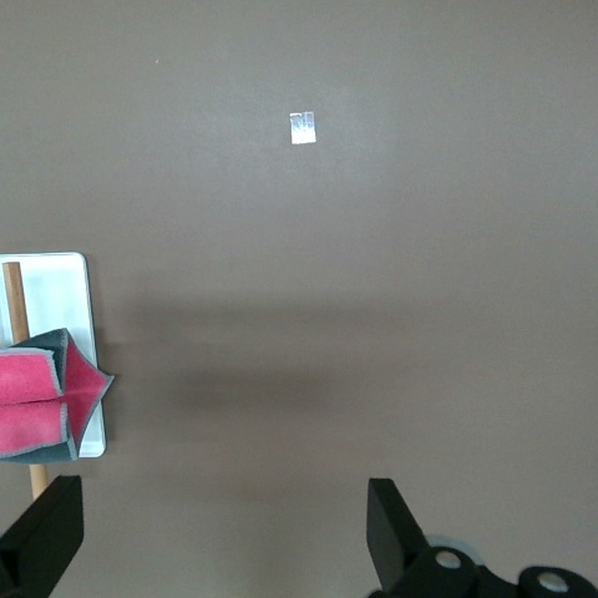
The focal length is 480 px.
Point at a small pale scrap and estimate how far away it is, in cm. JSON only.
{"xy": [303, 126], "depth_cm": 49.4}
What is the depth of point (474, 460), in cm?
56.0
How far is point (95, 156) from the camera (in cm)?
50.7
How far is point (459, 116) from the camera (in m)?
0.487
